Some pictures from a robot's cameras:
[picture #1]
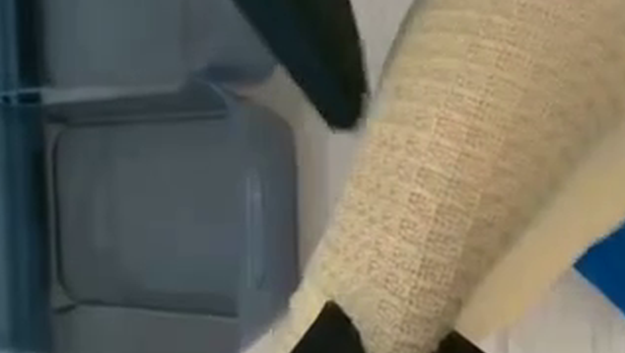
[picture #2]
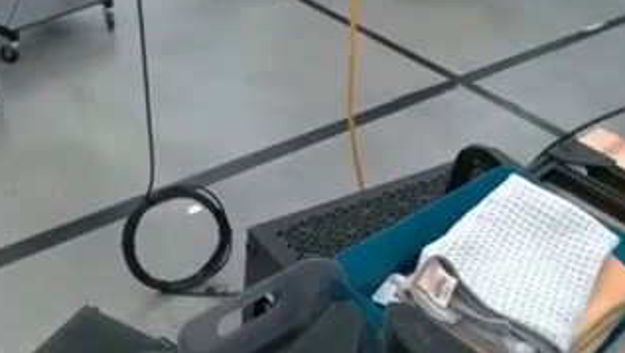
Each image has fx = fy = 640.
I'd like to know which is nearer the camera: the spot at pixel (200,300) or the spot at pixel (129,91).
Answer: The spot at pixel (200,300).
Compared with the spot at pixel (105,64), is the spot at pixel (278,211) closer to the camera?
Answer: Yep.
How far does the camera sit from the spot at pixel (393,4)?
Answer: 363.2 cm.
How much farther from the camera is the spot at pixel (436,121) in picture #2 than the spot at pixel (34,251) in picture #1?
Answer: 217.5 cm.
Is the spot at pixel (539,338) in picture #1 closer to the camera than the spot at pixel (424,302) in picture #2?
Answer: Yep.
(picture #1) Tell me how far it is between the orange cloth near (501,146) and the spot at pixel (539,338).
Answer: 25.3 cm.
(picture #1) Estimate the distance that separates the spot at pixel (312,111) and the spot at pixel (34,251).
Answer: 21.0 cm.
